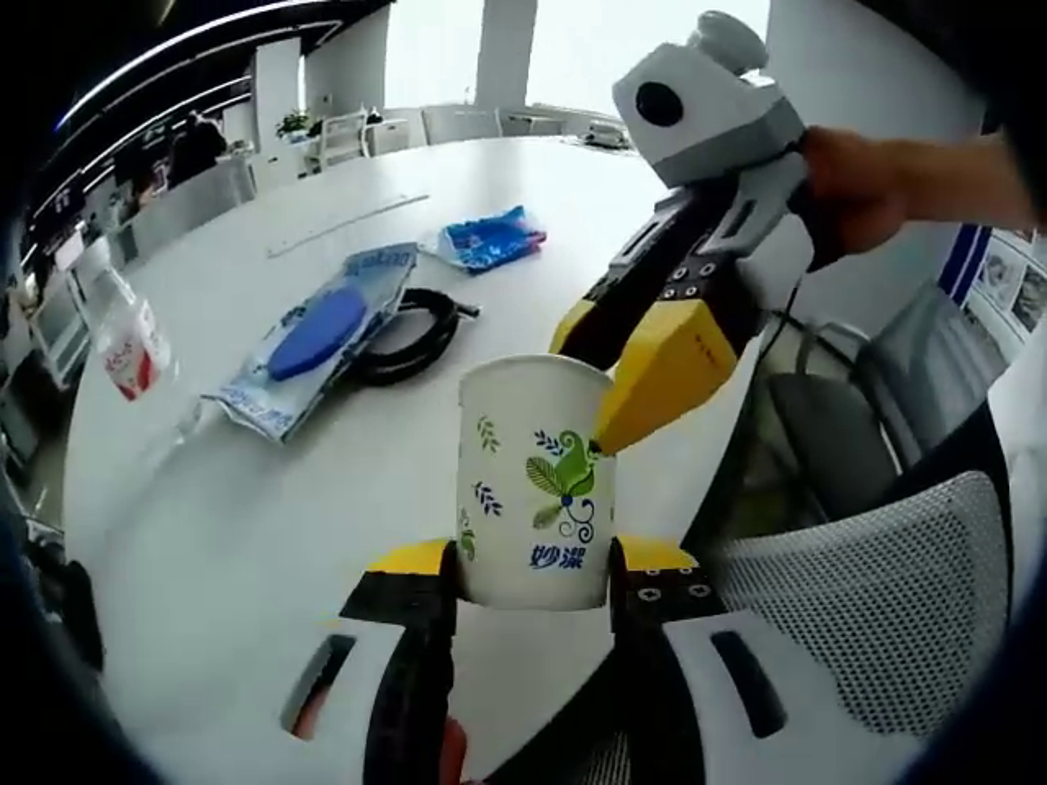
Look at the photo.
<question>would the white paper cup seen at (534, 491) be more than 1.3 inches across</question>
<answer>yes</answer>
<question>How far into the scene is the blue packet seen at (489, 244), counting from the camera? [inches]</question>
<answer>about 14.5 inches</answer>
